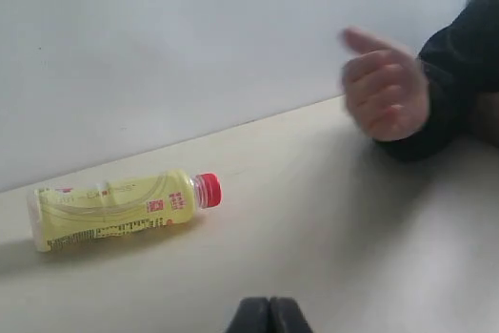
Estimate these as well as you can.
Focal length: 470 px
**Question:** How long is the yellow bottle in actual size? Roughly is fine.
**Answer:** I'd say 20 cm.

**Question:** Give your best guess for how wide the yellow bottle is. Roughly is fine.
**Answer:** About 6 cm across.

